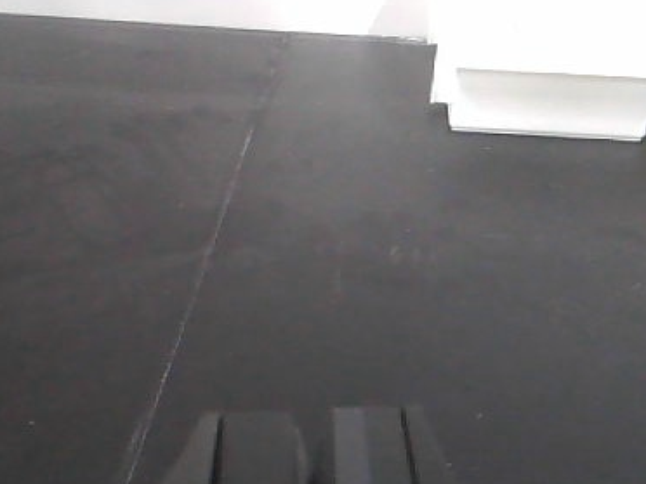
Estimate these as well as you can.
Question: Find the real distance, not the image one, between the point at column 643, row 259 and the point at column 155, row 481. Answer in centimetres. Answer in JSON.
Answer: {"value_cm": 28.6}

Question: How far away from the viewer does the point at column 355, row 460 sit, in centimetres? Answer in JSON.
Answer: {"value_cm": 9.9}

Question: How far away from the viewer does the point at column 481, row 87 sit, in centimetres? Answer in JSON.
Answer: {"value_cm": 57.3}

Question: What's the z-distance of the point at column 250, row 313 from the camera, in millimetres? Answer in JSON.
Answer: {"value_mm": 405}

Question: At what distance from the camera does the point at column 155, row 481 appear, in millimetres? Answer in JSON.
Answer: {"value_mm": 313}

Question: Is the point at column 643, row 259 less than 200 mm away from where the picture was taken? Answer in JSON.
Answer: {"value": false}

